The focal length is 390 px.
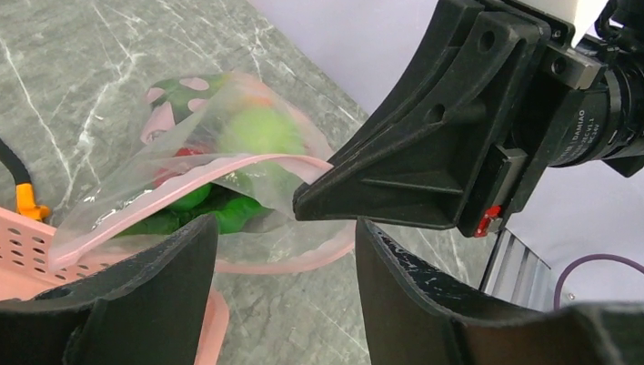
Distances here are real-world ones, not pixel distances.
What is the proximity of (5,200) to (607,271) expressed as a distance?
28.97 inches

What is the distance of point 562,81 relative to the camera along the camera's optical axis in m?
0.147

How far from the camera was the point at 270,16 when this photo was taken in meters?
0.647

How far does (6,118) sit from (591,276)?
0.762 m

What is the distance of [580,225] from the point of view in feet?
1.877

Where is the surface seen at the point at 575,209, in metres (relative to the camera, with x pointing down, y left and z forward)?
(0.038, -0.354, 0.564)

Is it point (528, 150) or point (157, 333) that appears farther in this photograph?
point (528, 150)

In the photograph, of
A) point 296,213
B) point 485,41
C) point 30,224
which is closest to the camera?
point 485,41

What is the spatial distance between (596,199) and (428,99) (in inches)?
19.56

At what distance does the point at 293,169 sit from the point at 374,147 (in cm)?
4.0

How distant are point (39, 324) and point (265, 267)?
0.171 metres

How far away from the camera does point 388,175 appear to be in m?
0.190

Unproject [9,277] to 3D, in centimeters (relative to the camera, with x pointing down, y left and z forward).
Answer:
(7.1, 23.4, 28.0)

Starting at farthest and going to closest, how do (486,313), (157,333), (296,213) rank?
1. (296,213)
2. (157,333)
3. (486,313)

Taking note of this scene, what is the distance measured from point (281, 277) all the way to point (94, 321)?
1.128 feet

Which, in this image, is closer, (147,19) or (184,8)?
(147,19)

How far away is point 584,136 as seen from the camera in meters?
0.181

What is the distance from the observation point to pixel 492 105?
0.536 ft

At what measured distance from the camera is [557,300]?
0.578 m

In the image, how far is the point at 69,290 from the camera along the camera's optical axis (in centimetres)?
7.5

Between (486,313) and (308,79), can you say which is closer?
(486,313)

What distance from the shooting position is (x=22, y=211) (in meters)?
0.298

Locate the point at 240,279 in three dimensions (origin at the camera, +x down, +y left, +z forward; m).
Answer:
(0.093, 0.078, 0.372)
